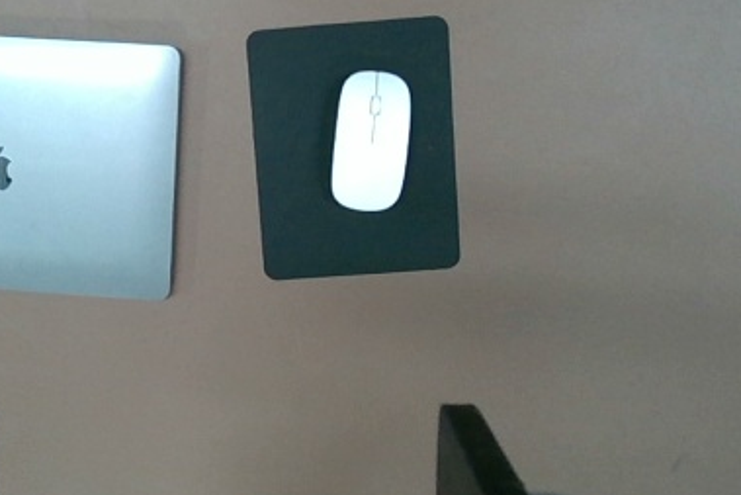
Along the camera's viewing axis, the white mouse at x=376, y=104 is 60 cm out.
Width-wise, the white mouse at x=376, y=104 comes in at 6 cm.
From one end to the other, the white mouse at x=376, y=104 is roughly 11 cm.
